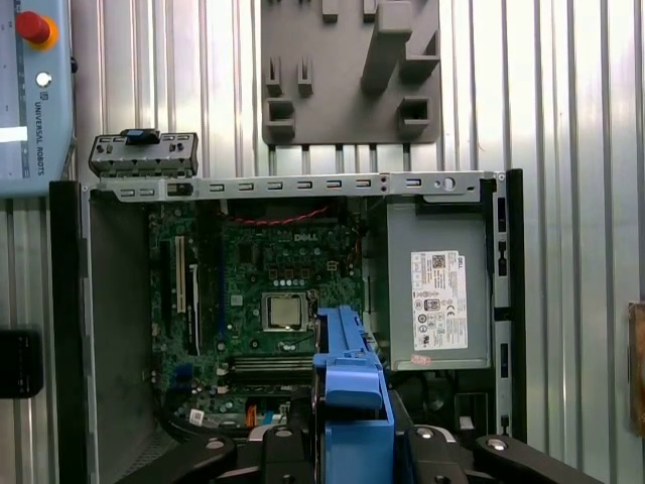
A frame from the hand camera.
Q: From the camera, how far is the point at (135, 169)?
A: Approximately 344mm
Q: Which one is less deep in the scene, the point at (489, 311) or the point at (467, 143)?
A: The point at (489, 311)
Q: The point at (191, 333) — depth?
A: Approximately 383mm
